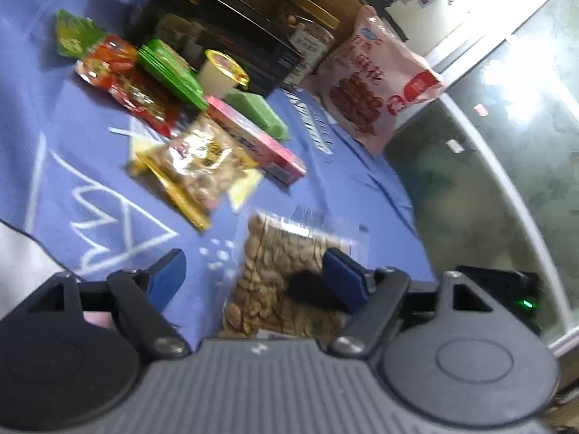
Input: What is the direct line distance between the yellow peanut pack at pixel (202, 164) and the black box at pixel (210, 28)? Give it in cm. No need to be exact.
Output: 17 cm
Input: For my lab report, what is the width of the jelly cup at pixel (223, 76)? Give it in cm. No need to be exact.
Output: 5 cm
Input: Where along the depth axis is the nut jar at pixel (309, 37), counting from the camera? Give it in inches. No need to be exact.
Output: 18 in
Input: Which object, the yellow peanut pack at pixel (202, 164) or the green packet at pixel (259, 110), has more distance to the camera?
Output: the green packet
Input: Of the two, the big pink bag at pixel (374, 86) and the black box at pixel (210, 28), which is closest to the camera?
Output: the black box
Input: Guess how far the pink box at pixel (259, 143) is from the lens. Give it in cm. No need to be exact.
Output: 28 cm
